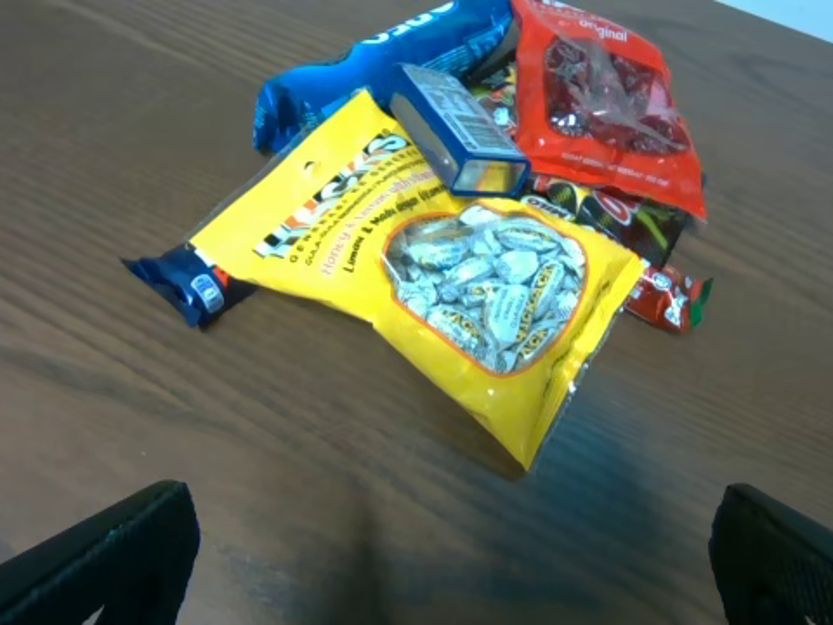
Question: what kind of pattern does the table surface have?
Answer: dark wood grain

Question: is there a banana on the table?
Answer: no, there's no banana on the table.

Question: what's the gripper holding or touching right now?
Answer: the gripper isn't holding or touching anything.

